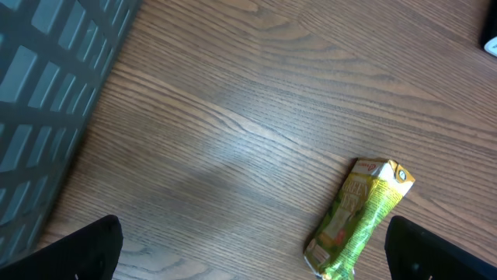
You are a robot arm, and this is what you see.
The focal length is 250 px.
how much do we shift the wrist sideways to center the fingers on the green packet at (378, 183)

Right by 12.5 centimeters.

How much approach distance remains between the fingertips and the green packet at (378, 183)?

13.0 centimeters.

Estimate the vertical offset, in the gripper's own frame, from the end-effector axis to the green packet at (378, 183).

Down by 7.2 centimeters.

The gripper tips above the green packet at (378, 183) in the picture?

No.

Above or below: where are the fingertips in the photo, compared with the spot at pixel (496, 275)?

Above.

